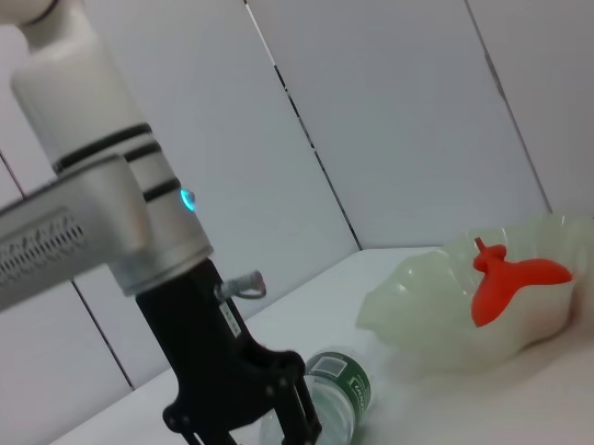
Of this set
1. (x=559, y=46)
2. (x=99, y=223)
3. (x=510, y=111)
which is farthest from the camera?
(x=510, y=111)

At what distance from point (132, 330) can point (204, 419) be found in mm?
548

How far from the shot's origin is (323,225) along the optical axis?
1.038 metres

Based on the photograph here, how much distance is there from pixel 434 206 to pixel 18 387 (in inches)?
22.72

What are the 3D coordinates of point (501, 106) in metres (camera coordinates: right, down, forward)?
(0.208, -0.118, 0.678)

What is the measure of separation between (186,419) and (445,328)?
0.293m

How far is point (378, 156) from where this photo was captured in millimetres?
902

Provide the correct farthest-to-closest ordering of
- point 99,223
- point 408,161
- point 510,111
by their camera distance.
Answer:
point 408,161 > point 510,111 > point 99,223

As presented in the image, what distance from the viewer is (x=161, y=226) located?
0.353 m

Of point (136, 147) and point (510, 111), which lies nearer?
point (136, 147)

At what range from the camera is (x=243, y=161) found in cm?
98.6

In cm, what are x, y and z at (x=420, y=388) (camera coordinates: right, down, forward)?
(10.0, 13.5, 53.9)

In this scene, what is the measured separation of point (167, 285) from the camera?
14.40 inches

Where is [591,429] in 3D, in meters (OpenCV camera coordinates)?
(0.176, 0.124, 0.399)

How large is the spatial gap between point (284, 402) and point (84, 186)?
161 millimetres

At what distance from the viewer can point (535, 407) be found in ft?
1.461

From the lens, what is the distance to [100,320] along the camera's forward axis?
0.895 m

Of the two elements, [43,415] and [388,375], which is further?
[43,415]

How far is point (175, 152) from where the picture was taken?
94.3 cm

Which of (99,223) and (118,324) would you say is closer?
(99,223)

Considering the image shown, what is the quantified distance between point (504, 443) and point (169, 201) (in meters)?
0.260

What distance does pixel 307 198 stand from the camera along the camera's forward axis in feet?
3.374

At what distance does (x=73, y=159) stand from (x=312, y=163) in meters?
0.706
